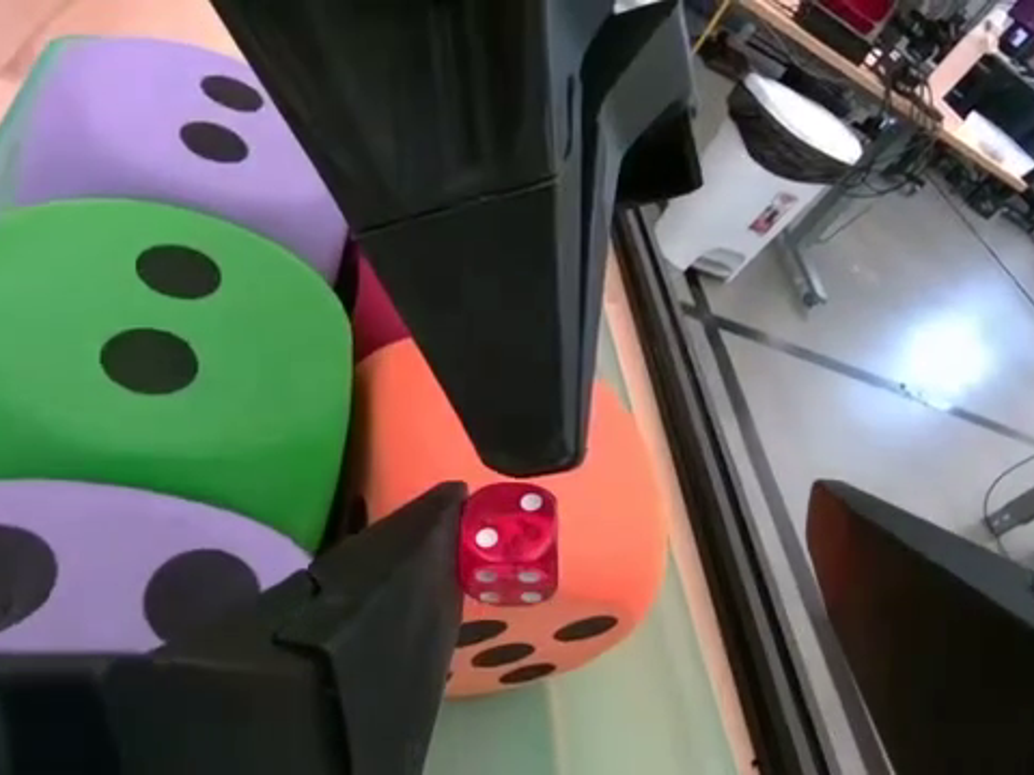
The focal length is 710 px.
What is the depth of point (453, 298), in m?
0.09
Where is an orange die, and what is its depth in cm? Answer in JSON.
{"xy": [582, 517], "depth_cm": 16.8}
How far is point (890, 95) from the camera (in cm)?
215.8
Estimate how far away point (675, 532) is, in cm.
30.0
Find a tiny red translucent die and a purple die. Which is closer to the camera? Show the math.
Tiny red translucent die: pixel (507, 560), depth: about 9.8 cm
Purple die: pixel (158, 128), depth: about 17.6 cm
Comparison: 9.8 < 17.6
Closer: tiny red translucent die
